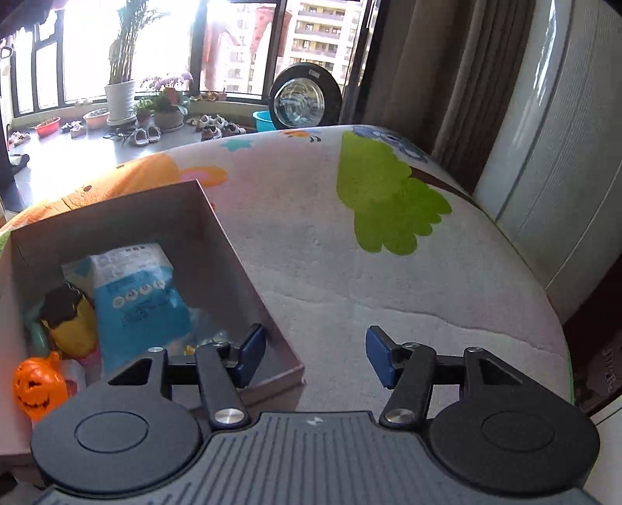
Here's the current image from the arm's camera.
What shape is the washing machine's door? Round.
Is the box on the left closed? No, it's open.
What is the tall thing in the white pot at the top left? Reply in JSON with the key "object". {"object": "potted plant"}
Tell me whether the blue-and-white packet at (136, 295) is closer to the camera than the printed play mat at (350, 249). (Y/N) Y
